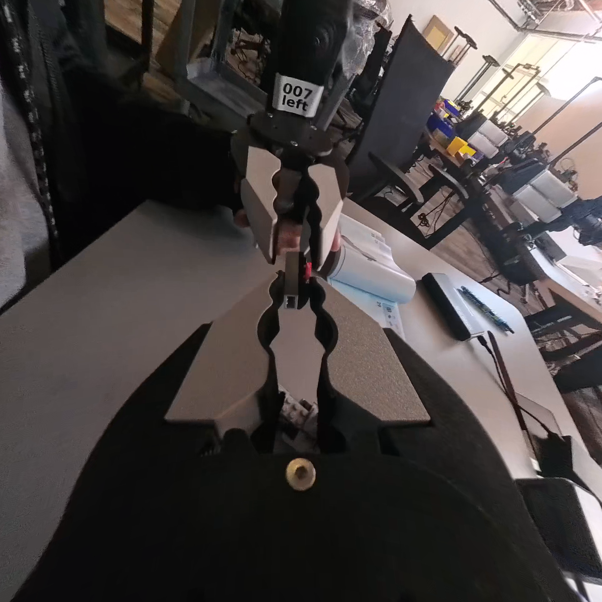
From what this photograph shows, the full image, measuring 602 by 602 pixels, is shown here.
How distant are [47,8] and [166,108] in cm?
9.6

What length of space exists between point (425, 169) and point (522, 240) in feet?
13.34

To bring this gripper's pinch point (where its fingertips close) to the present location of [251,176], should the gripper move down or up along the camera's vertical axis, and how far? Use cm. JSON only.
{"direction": "up", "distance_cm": 7.0}

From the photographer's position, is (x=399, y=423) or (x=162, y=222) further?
(x=162, y=222)

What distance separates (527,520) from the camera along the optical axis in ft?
0.16

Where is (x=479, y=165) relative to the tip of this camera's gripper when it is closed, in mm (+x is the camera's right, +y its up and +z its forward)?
(1039, 771, 1315)

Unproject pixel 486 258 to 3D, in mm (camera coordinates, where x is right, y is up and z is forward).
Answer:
(2620, 605, 3569)

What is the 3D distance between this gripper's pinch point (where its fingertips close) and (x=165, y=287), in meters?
0.15

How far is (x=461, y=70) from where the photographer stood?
4.98 metres

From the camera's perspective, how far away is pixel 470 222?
4061mm

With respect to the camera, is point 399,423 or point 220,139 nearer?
point 399,423

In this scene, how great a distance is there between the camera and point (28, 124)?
6.44 inches

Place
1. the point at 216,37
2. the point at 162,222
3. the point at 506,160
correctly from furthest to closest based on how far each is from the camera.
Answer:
1. the point at 216,37
2. the point at 506,160
3. the point at 162,222

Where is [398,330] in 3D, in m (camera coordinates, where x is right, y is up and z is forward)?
(0.138, -0.041, 0.358)

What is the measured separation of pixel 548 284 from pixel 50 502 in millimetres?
1342

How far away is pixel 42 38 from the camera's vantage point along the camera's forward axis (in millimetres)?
163

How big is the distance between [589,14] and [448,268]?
6916mm

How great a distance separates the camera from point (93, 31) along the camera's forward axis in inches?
41.87

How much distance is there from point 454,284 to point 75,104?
632 millimetres

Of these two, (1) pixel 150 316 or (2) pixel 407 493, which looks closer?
(2) pixel 407 493

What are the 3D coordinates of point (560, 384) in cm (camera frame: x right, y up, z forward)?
(138.4, -44.6, 134.8)

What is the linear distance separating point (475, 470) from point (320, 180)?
0.19m

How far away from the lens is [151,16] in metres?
1.51

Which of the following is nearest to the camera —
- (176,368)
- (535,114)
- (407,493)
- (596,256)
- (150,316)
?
(407,493)

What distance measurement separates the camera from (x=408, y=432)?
0.06m

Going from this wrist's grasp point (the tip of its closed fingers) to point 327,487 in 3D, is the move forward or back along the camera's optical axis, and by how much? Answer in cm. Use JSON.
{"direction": "back", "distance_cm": 10.4}

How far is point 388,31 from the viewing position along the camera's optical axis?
2229mm
